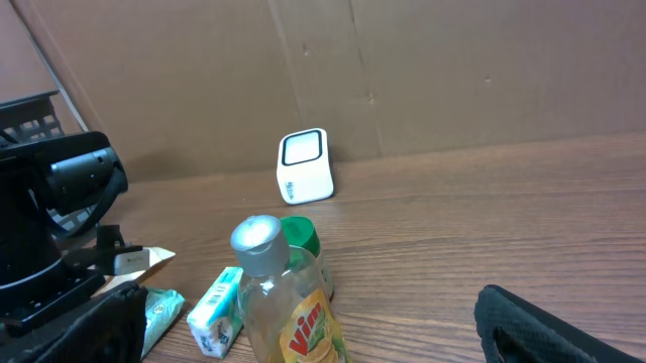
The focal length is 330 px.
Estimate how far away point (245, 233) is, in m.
0.185
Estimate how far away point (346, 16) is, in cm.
53.7
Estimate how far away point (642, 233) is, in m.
0.314
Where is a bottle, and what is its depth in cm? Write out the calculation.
Location: (293, 328)
Opposite edges: (240, 312), (321, 282)
Size in pixels = √((321 - 240)² + (312 - 282)²) = 86 px
Real size ≈ 5.3 cm
Distance from the camera = focal length × real size / size in pixels = 330 × 5.3 / 86 = 20.3 cm
